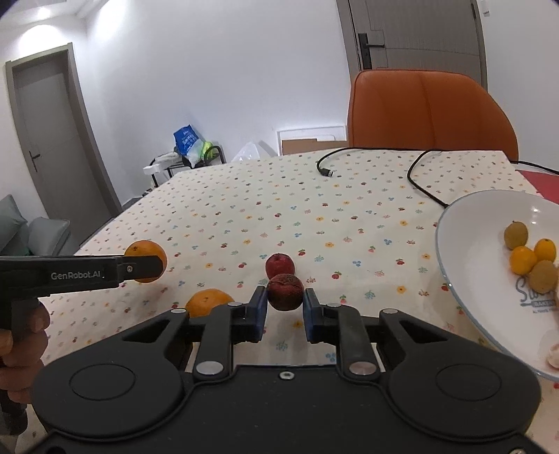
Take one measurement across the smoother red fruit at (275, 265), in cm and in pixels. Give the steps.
Physical size ≈ 2.4 cm
Opposite edges: (265, 268), (293, 262)
Apparent size = sqrt((293 - 265)^2 + (268 - 262)^2) = 29 px
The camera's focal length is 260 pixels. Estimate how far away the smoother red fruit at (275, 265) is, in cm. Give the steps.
Distance = focal length * physical size / apparent size = 260 * 2.4 / 29 = 21.5 cm
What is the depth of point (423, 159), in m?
0.377
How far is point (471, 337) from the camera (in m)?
0.131
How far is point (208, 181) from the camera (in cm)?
46.8
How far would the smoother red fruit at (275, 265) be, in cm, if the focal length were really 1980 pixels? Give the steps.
Distance = focal length * physical size / apparent size = 1980 * 2.4 / 29 = 163.9 cm
